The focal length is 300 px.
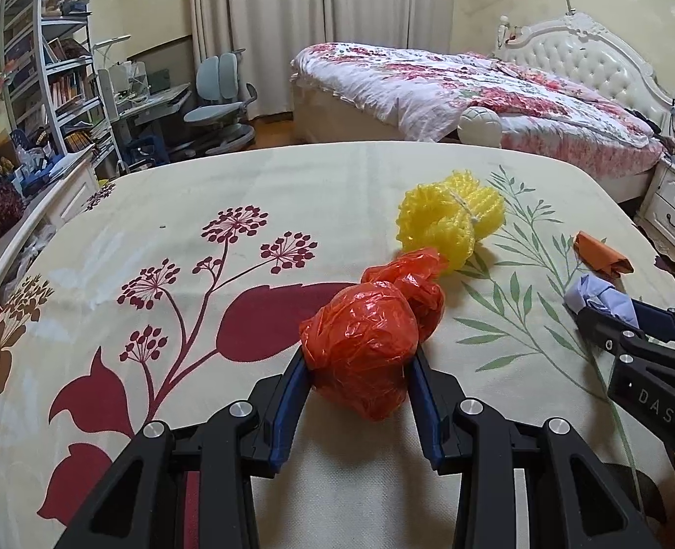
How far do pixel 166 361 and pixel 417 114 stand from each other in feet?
2.120

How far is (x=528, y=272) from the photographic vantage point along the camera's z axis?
0.178 m

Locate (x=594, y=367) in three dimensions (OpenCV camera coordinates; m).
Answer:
(0.149, 0.055, 0.122)

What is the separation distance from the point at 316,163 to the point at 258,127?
2552 mm

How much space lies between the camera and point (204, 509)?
0.041 m

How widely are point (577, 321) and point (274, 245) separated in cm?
21.2

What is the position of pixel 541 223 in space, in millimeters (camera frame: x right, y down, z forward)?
(179, -46, 220)

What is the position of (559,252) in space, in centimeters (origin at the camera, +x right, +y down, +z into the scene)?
(17.5, -1.8, 19.2)

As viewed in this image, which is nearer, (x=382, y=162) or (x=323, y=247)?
(x=323, y=247)

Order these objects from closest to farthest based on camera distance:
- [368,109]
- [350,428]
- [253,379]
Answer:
[350,428]
[253,379]
[368,109]

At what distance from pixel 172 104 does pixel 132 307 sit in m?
1.979

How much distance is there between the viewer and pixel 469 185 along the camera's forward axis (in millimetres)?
181

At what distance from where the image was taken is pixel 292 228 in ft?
0.750

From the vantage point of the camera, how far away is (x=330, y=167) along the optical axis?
0.301 m

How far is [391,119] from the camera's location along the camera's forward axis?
25.17 inches

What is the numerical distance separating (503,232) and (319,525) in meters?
0.229

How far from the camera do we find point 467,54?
174.2 cm

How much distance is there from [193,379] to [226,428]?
3.55 inches

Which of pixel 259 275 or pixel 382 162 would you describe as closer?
pixel 259 275

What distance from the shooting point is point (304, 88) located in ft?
4.994

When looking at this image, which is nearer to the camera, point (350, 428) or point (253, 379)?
point (350, 428)

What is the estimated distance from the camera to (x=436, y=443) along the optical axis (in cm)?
6.5

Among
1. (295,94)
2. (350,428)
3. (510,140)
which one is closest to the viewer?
(350,428)
